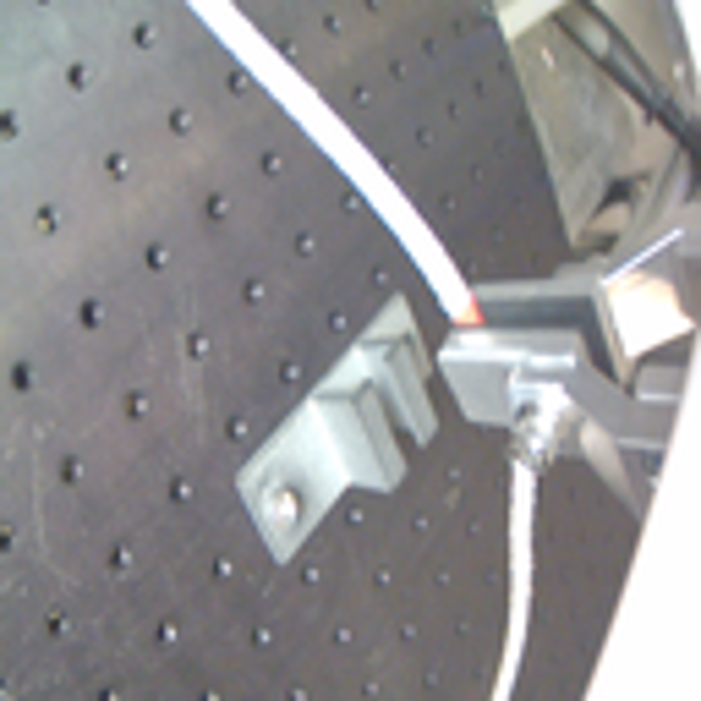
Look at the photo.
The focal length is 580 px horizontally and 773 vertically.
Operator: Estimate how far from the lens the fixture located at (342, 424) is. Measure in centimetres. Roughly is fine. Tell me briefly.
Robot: The fixture located at (342, 424) sits about 20cm away.
